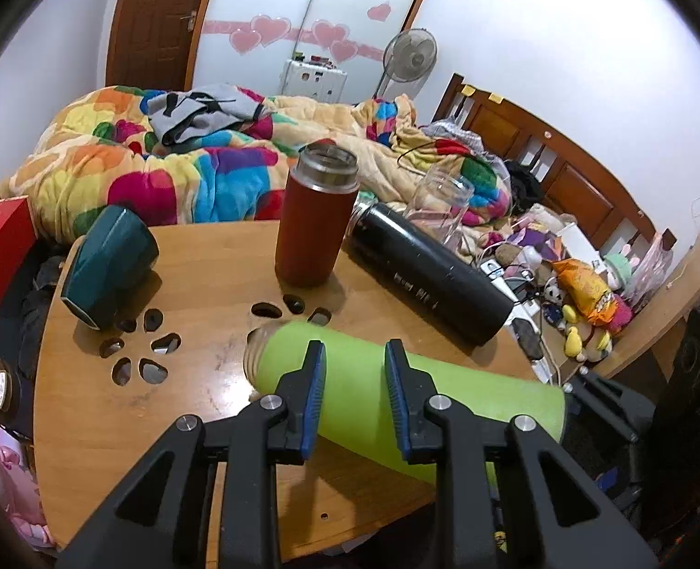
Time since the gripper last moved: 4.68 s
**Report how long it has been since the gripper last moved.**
It has been 4.68 s since the gripper last moved.

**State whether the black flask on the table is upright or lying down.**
Lying down

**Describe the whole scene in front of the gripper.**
A small wooden table with paw-shaped cutouts holds several bottles and a cup, with black gripper fingers in the foreground. Behind it is a messy bed with a colourful blanket, a wooden headboard and a pile of soft toys and other clutter. A fan, a brown door and panels decorated with pink hearts are at the back of the room.

**Which of these is closer to the viewer: the multicoloured blanket at (173, 172) or the long black flask at (425, 279)?**
the long black flask

